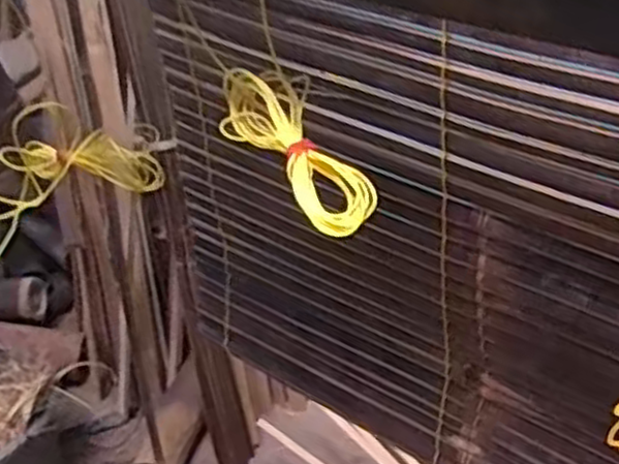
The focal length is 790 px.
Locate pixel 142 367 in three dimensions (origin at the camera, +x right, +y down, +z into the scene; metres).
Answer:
(-0.262, 0.221, 1.292)

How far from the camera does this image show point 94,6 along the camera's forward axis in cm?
110.0

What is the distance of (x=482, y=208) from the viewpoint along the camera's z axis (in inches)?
15.54

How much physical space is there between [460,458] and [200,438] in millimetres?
799

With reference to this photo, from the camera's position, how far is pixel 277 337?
591 mm

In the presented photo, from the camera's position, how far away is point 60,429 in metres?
1.238

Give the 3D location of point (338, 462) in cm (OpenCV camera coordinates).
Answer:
(4.4, 33.5, 111.6)

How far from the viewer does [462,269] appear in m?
0.422

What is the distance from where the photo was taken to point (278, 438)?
3.693ft

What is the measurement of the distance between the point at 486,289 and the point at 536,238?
0.157 feet

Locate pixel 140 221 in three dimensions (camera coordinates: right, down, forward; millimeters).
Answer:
(-245, -10, 1225)

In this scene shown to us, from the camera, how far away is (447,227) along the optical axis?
413mm

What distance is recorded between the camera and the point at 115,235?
4.055ft

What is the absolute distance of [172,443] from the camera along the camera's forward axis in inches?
46.32

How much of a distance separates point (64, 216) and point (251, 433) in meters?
0.413
